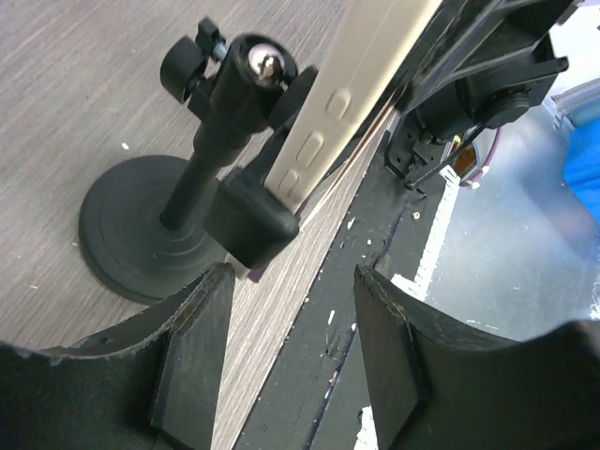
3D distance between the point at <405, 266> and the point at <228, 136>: 12 inches
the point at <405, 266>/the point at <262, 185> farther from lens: The point at <405, 266>
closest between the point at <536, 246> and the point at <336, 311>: The point at <336, 311>
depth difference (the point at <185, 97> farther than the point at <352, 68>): 3 inches
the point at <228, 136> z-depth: 6 inches
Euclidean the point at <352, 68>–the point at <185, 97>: 4 inches
